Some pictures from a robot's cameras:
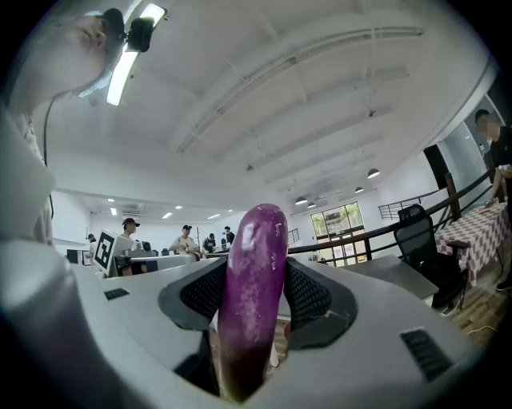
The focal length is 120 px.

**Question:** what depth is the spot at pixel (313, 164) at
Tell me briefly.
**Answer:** 4.46m or so.

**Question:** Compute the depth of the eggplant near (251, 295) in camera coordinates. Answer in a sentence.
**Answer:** The camera is 0.07m from the eggplant near (251, 295).

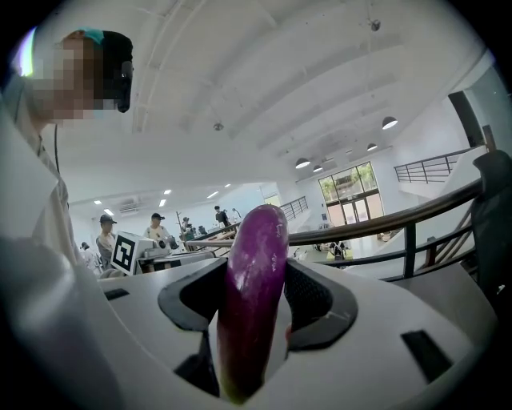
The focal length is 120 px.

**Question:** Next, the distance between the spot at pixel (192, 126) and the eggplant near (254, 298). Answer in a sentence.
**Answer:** They're about 3.35m apart.

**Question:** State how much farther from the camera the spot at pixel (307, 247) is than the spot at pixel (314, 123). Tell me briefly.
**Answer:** Just about 2.27m.

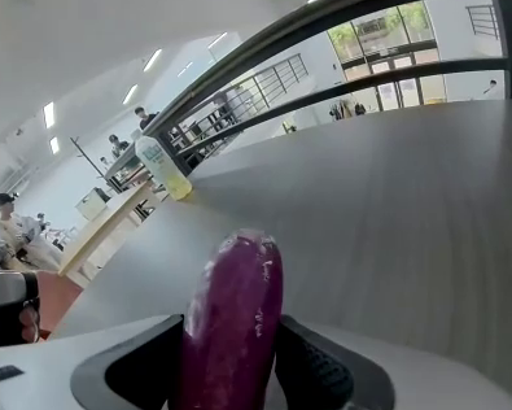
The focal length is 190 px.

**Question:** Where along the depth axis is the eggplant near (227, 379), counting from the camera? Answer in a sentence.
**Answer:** It's 0.07m away.

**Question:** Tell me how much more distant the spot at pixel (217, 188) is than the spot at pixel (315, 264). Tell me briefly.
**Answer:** Close to 0.26m.

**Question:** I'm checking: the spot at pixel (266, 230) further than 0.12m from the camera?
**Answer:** yep

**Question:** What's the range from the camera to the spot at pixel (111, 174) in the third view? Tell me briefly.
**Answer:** About 1.73m from the camera.

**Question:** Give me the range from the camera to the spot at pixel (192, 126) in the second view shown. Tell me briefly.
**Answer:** 2.43m, roughly.

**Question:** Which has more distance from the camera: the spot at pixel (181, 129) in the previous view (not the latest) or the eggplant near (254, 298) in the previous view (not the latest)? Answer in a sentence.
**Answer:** The farther one is the spot at pixel (181, 129) in the previous view (not the latest).

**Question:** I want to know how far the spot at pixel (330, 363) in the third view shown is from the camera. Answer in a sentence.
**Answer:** It's roughly 0.06m from the lens.

